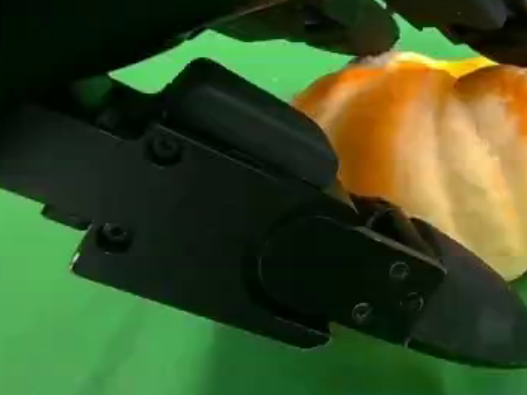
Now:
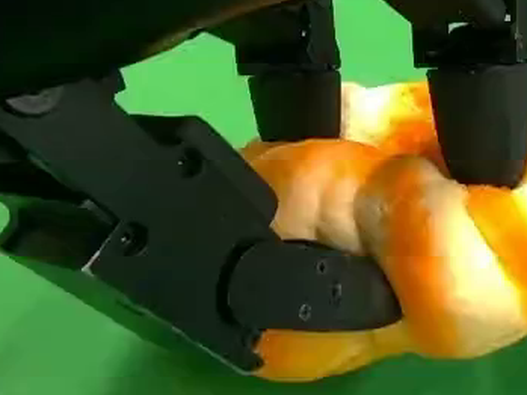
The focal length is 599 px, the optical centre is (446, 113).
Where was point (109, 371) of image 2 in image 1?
hidden
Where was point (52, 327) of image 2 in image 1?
hidden
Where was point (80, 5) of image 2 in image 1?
on the gripper
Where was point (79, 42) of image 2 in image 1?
on the gripper
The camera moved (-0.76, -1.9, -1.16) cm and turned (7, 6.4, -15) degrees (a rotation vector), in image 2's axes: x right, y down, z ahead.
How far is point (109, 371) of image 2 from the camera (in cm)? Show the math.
Match in image 1: hidden, so can't triangulate
Depth by eye ≈ 15.8 cm
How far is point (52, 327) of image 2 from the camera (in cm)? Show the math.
Match in image 1: hidden, so can't triangulate
Depth by eye ≈ 16.8 cm
